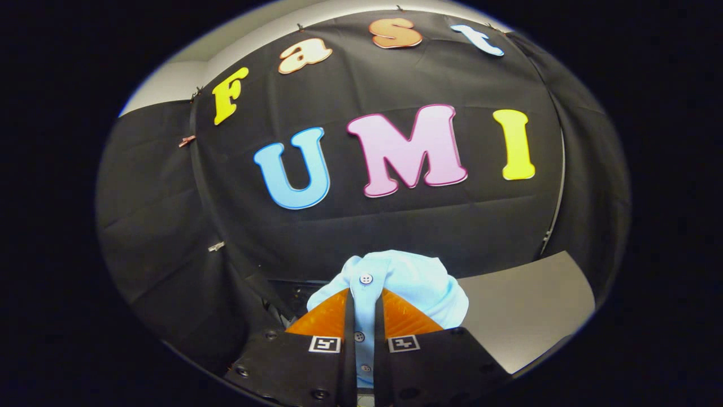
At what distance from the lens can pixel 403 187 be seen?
2.016 feet

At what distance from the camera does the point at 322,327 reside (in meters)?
0.080

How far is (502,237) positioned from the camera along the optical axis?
1.983ft

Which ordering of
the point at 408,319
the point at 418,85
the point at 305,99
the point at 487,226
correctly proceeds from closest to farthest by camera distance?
the point at 408,319 → the point at 418,85 → the point at 305,99 → the point at 487,226

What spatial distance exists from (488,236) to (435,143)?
0.455 m

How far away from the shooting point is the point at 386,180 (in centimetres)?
61.5

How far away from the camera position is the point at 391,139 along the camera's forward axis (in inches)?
22.09

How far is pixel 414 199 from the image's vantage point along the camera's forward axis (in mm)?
622

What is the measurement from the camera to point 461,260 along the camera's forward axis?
67.4 centimetres

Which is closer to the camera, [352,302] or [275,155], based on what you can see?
[352,302]

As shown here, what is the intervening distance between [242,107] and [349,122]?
54.4 centimetres

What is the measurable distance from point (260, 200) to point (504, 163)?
0.993 meters

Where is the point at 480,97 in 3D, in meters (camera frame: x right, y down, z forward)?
(0.397, -0.453, 0.429)

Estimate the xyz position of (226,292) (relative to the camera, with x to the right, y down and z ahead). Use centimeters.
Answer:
(-85.8, 57.0, 77.0)

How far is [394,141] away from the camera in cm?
56.2

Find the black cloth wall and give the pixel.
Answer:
[170, 198]

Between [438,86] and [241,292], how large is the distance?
1.576 m

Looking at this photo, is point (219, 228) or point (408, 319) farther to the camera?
point (219, 228)
